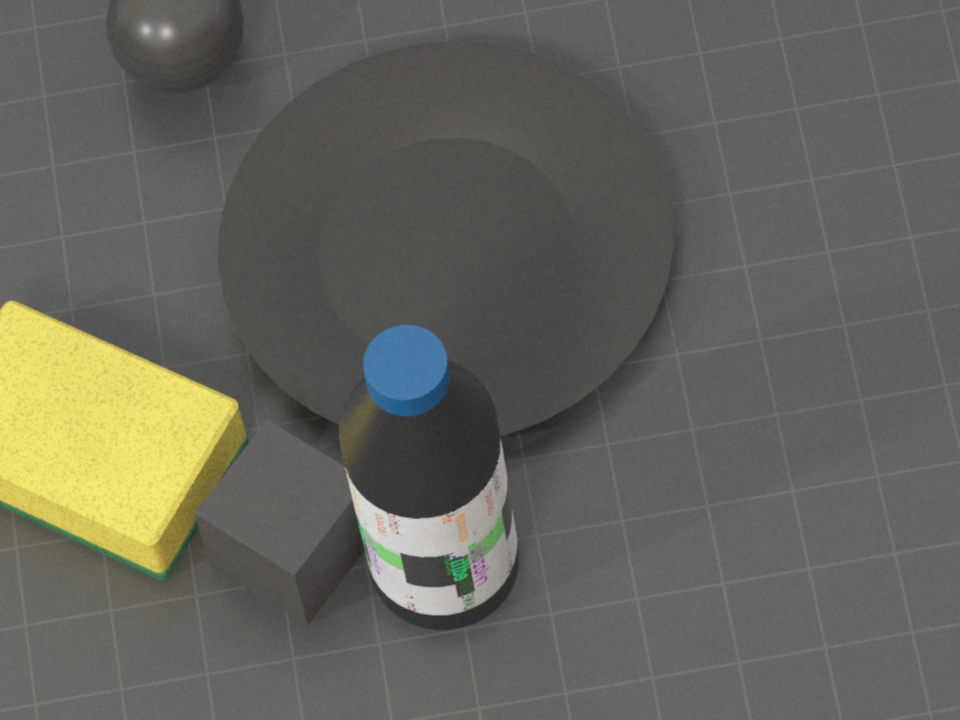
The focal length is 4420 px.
Query: Give me the range from the camera to the block at <283, 523>. [centimeters]
Result: The depth is 169 cm.
Query: Estimate the camera's range to the sponge at <107, 441>. [centimeters]
Result: Looks like 173 cm.
Query: Tell me how far into the scene the plate at <448, 227> sits, measured from the camera. [centimeters]
Result: Maybe 179 cm.
Query: Depth to the bottle at <429, 483>, please. [centimeters]
Result: That's 161 cm.
Query: I want to know how far point <31, 559> is from the camera. [centimeters]
Result: Roughly 175 cm from the viewpoint.
